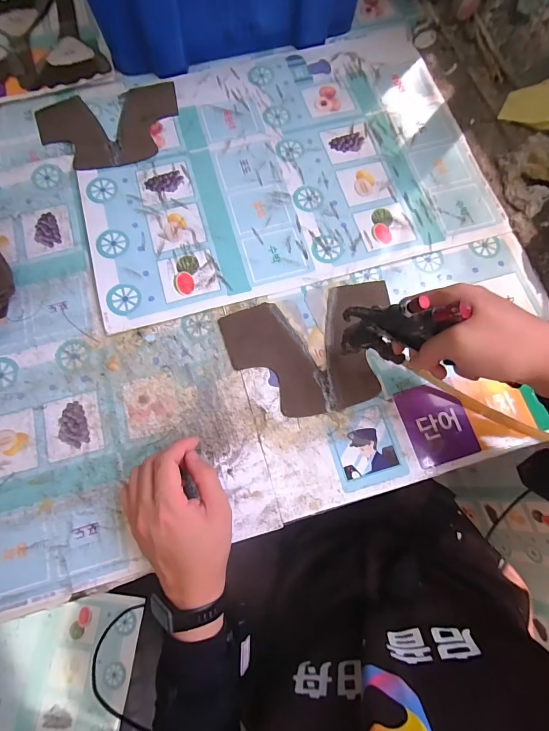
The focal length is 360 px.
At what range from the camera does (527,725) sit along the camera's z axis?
0.224 metres

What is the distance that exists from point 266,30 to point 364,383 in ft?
1.802

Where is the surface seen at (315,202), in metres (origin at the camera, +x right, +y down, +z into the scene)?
(0.054, -0.216, 0.476)

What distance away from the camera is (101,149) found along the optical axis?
1.627 feet

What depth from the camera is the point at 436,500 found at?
572 millimetres

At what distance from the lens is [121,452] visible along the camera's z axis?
387 mm

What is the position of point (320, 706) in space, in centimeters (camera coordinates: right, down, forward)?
(3.8, 28.3, 29.9)

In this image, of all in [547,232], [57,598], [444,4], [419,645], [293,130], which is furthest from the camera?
[444,4]

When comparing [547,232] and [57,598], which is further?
[547,232]

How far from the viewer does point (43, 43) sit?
56.1cm

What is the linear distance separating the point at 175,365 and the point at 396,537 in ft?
1.240

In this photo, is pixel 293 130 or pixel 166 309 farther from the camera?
pixel 293 130

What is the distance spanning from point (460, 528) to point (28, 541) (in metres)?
0.553

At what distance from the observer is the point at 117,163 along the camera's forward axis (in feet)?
1.613

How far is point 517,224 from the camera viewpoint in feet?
1.519

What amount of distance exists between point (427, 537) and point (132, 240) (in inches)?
22.28

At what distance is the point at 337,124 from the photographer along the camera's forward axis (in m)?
0.513

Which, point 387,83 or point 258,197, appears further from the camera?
point 387,83

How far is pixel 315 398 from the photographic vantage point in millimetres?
401

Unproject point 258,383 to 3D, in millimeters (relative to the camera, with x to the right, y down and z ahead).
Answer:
(-18, 21, 407)

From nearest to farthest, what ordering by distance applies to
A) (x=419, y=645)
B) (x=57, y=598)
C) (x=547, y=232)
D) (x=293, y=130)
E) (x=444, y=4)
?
1. (x=419, y=645)
2. (x=57, y=598)
3. (x=547, y=232)
4. (x=293, y=130)
5. (x=444, y=4)

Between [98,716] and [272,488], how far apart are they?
0.606m

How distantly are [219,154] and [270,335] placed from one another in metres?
0.275
